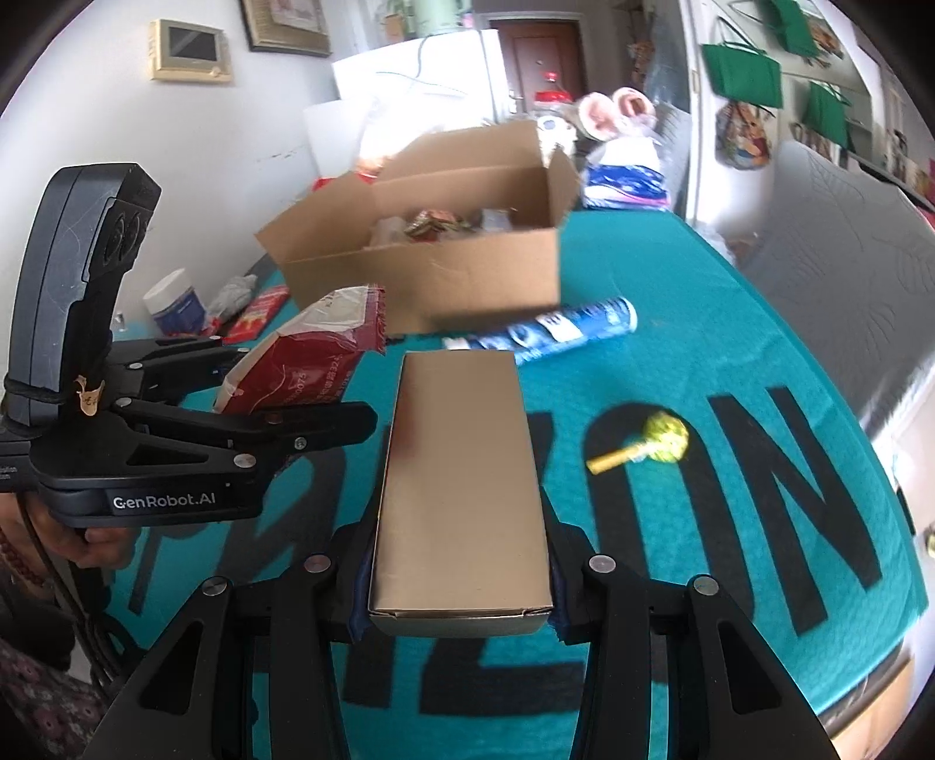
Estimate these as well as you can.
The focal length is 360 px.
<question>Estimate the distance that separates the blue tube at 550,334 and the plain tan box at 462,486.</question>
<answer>Roughly 16.9 cm.</answer>
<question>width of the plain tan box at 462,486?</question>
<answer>Roughly 4.5 cm.</answer>
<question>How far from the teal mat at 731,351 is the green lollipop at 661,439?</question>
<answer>Roughly 13.7 cm.</answer>
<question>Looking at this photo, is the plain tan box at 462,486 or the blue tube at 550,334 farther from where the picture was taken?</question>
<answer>The blue tube.</answer>
